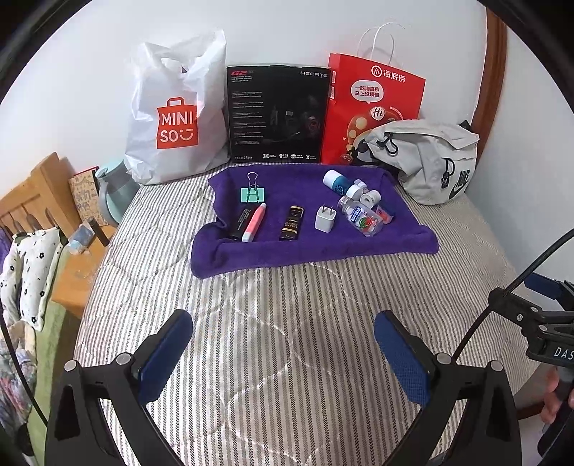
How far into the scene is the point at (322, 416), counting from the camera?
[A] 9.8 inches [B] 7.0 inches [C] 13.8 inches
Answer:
B
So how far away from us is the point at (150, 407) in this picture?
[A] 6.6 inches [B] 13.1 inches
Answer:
A
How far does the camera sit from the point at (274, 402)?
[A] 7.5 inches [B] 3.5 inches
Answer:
A
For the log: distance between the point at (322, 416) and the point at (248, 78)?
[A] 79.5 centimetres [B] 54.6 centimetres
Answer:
B
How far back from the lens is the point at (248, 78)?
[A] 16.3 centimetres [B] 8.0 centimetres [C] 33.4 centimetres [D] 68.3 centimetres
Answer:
C
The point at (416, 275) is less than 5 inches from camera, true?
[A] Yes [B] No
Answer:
B
